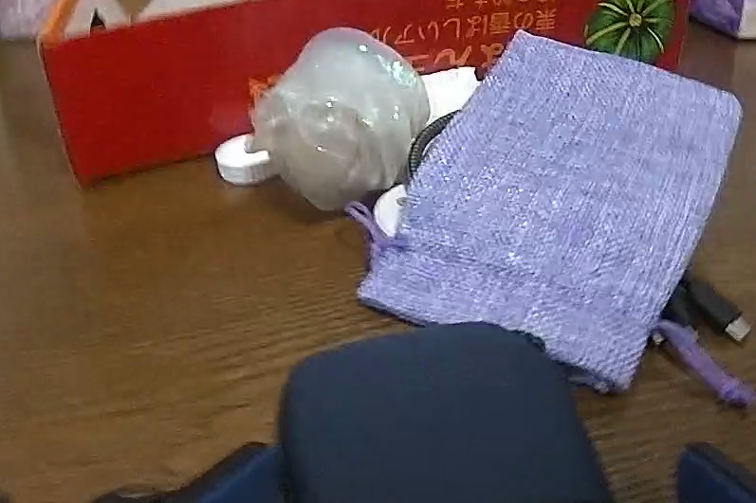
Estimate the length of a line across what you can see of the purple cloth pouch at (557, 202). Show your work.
Actual size ≈ 9.4 cm
Edge pixels: (426, 156), (693, 251)
Size in pixels = sqrt((693 - 426)^2 + (251 - 156)^2) = 283 px
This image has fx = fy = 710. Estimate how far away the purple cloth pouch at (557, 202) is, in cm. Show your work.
Distance from the camera = focal length * actual size / size in pixels = 710 * 9.4 / 283 = 23.6 cm
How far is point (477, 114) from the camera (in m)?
0.25
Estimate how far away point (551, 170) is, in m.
0.23
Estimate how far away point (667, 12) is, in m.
0.36
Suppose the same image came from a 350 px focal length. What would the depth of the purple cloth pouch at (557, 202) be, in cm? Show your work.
Distance from the camera = focal length * actual size / size in pixels = 350 * 9.4 / 283 = 11.6 cm
